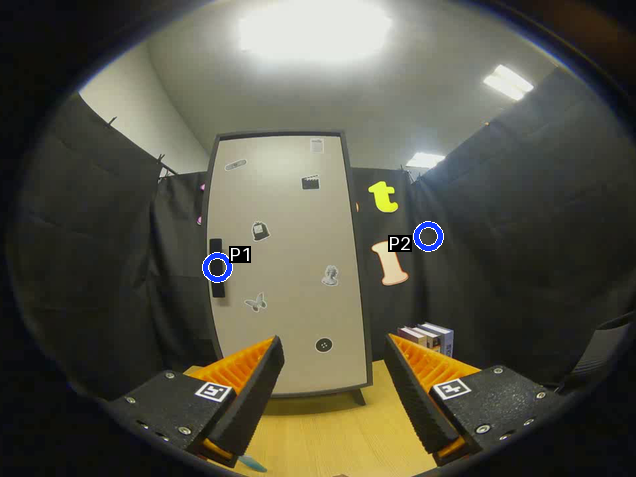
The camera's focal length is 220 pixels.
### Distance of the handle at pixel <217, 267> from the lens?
About 0.412 m.

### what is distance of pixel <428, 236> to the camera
About 1.147 m.

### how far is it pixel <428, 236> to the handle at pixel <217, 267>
About 1.129 m.

